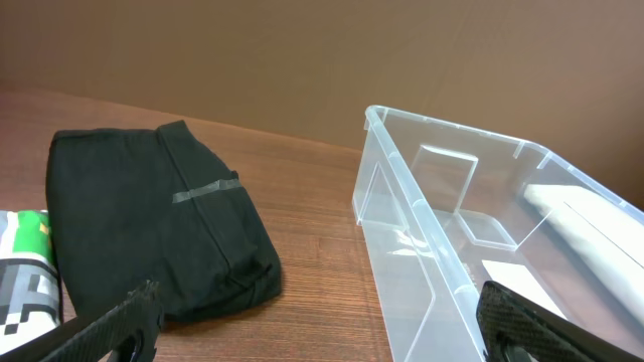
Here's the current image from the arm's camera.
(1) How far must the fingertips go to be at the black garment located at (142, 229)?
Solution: 0.240 metres.
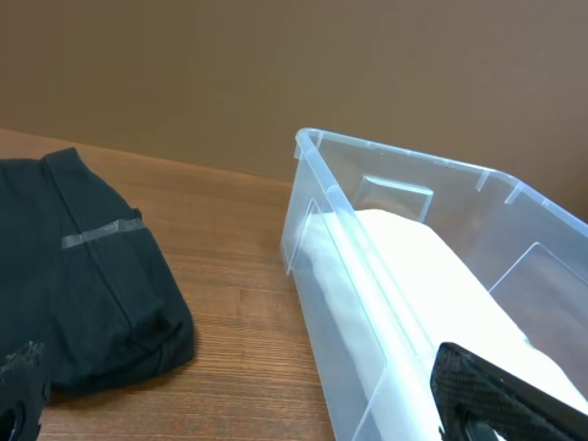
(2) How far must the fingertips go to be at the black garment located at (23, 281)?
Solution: 0.239 metres.
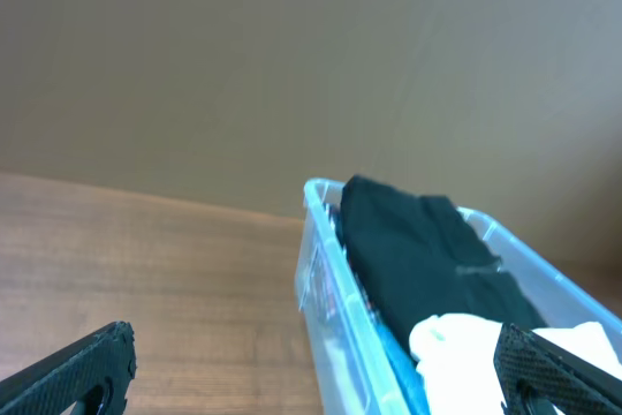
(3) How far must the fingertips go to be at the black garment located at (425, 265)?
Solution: 0.298 metres.
